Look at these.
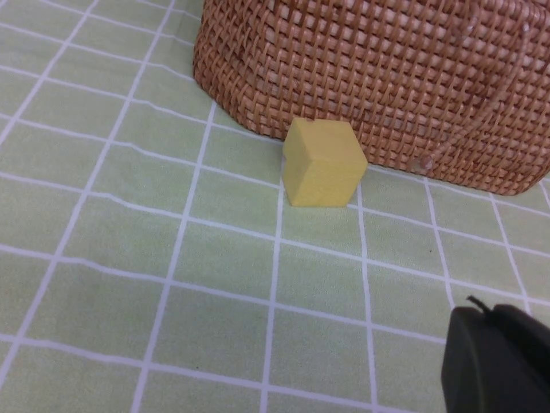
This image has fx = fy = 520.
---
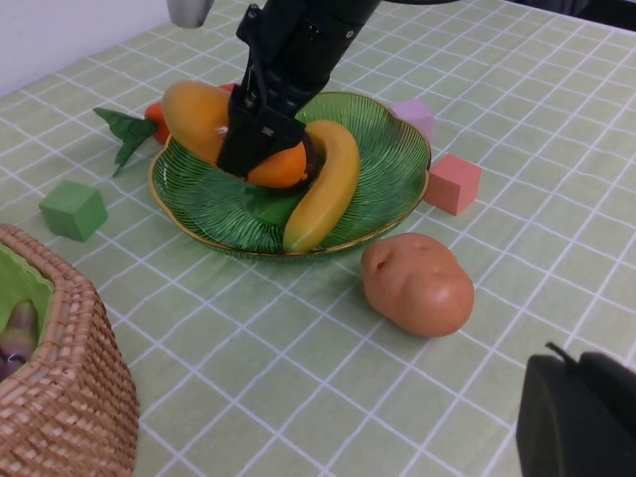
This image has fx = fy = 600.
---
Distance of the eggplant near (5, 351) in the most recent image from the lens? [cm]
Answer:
about 35.4cm
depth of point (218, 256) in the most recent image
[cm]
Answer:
about 50.2cm
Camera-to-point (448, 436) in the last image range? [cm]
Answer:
about 37.2cm
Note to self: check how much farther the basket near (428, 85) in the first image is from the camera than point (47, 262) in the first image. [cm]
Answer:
about 7.2cm
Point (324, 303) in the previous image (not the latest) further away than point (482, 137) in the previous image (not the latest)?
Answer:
no
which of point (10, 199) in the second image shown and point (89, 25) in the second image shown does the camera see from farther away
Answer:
point (89, 25) in the second image shown
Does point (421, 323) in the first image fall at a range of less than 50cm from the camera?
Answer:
yes
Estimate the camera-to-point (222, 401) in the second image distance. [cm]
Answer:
about 39.6cm
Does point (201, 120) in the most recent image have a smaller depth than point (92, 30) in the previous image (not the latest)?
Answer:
no
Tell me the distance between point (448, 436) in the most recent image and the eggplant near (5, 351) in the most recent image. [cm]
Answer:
about 27.0cm
